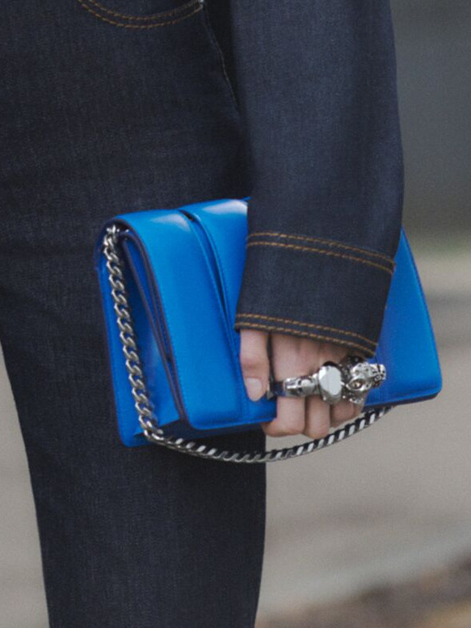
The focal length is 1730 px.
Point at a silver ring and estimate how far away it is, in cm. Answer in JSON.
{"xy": [333, 381], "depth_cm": 125.9}
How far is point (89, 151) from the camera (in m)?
1.350
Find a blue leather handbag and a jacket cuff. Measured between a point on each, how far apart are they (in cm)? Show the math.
Blue leather handbag: at (203, 343), depth ≈ 129.7 cm
Jacket cuff: at (313, 289), depth ≈ 125.9 cm
Gap across the image ≈ 9.0 cm
Depth gap = 129.7 - 125.9 = 3.8 cm
Straight-line distance = sqrt(gap across the image^2 + depth gap^2) = sqrt(9.0^2 + 3.8^2) = 9.8 cm
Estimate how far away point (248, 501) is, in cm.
141.9
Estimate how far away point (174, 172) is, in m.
1.365
